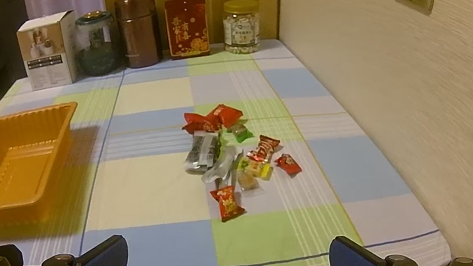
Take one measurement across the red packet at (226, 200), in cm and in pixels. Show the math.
True size ≈ 4.6 cm
Opposite edges: (221, 187), (234, 218)
Size in the image = √((234 − 221)² + (218 − 187)²) = 34 px
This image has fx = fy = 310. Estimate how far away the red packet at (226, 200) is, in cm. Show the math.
Depth = focal length × true size / size in the image = 310 × 4.6 / 34 = 41.9 cm
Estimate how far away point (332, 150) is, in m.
0.493
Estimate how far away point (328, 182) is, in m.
0.435
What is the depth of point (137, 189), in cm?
44.4
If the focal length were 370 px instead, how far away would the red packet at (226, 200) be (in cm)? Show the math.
Depth = focal length × true size / size in the image = 370 × 4.6 / 34 = 50.1 cm
